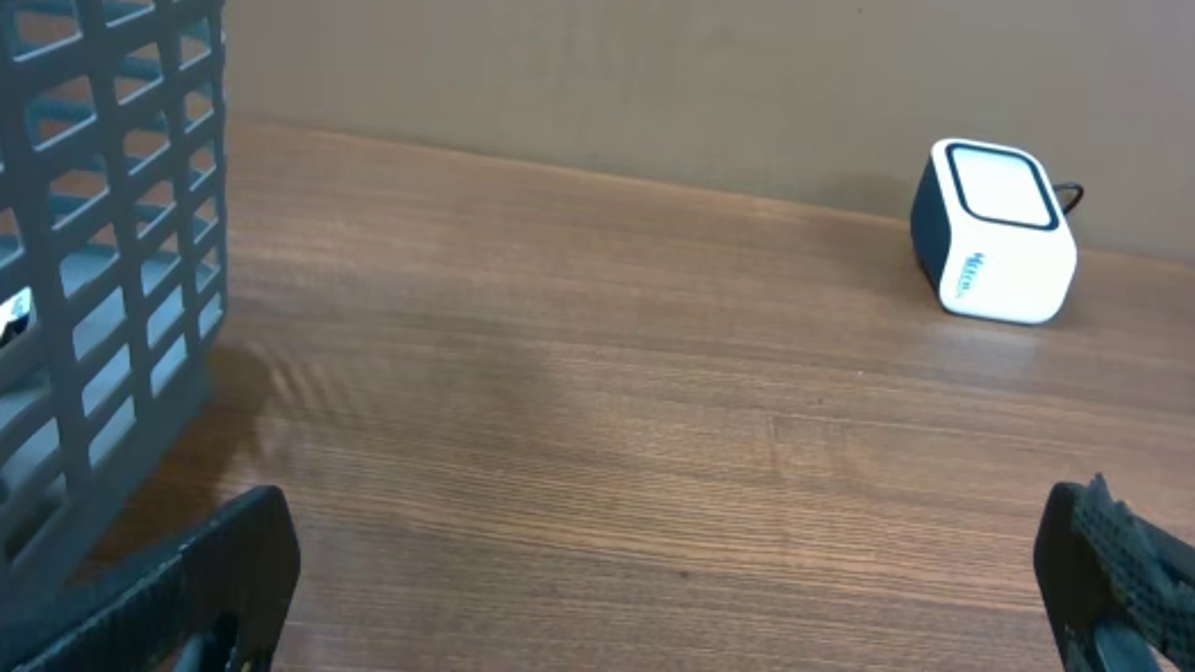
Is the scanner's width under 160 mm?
Yes
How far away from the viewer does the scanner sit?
491 mm
